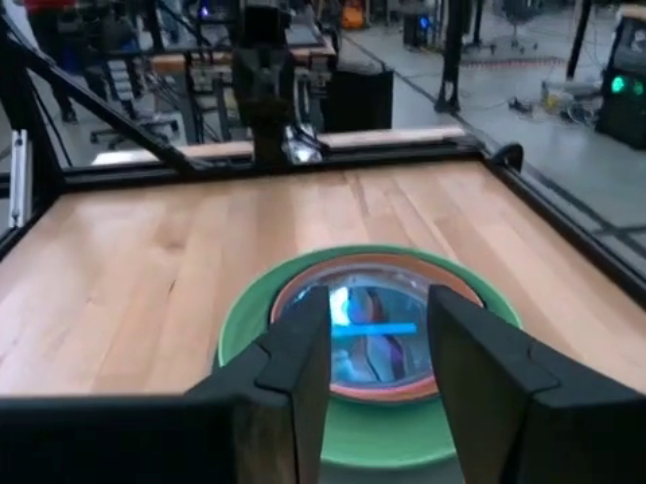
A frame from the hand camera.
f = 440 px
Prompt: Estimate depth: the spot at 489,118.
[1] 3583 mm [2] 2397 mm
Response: 1

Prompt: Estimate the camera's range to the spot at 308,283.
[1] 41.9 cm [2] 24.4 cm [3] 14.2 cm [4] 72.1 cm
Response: 1

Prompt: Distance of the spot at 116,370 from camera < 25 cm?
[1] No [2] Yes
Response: 1

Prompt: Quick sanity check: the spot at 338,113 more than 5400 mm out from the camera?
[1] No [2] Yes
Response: 1

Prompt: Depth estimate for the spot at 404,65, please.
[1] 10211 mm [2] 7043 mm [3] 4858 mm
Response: 3

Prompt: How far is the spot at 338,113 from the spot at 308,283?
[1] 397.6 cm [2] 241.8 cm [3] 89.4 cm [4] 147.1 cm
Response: 2

